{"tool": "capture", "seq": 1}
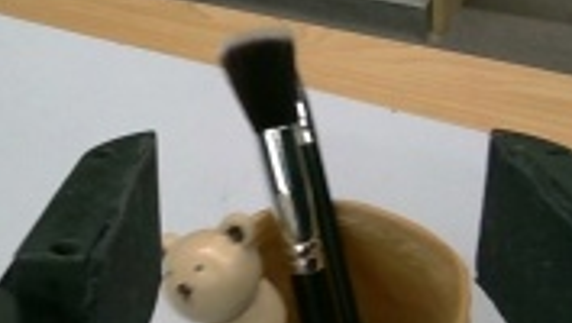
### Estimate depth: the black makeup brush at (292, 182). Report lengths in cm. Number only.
21.4

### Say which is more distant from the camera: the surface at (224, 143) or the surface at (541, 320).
surface at (224, 143)

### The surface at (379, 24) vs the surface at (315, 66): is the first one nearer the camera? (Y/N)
N

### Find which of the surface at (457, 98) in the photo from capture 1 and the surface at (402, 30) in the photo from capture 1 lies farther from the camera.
surface at (402, 30) in the photo from capture 1

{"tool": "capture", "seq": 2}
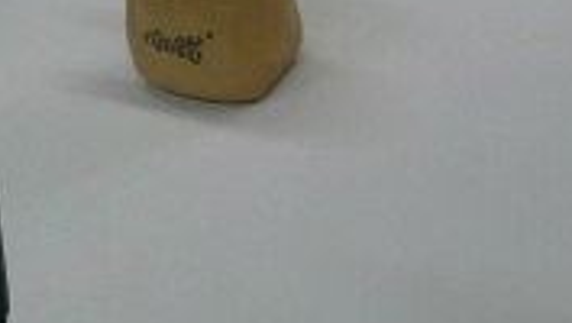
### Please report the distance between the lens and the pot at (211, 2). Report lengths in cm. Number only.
29.2

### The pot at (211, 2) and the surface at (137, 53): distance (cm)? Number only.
5.9

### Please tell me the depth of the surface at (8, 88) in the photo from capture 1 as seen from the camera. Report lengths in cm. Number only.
44.6

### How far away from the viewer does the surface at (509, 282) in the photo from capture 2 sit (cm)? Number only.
23.1

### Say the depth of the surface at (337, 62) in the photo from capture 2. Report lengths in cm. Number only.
34.9

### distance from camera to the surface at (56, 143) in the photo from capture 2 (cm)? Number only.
31.9

